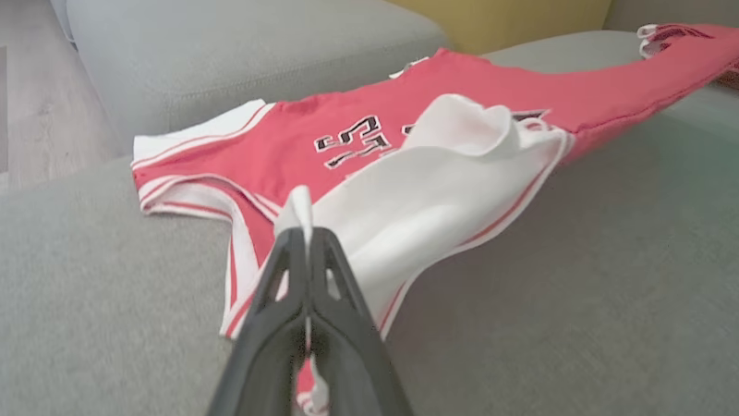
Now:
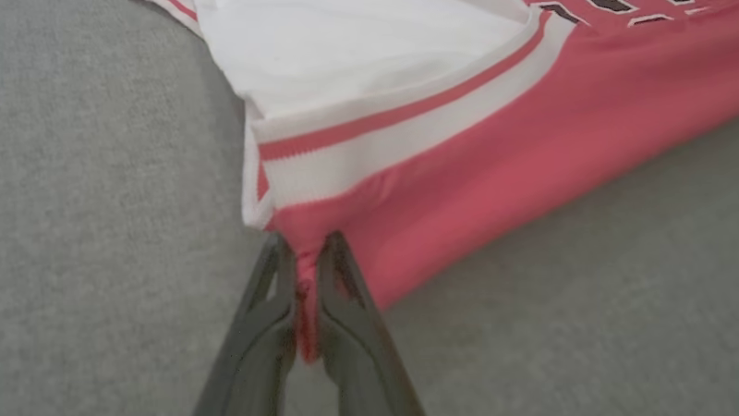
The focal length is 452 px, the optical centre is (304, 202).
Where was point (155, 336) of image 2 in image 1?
out of view
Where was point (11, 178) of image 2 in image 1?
out of view
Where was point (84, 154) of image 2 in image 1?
[177, 404]
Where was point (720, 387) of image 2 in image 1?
out of view
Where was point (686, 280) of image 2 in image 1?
[629, 398]
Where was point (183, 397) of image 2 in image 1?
out of view
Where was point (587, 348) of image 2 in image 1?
out of view
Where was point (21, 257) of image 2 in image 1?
out of view
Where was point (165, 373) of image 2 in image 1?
out of view
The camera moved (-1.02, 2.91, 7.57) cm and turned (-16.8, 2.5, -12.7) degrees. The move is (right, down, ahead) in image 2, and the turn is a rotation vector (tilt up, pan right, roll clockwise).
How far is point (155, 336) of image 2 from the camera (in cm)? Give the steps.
Same point in image 1: out of view, so can't triangulate
Depth ≈ 11.5 cm
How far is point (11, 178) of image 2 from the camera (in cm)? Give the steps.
Same point in image 1: out of view, so can't triangulate
Depth ≈ 13.2 cm
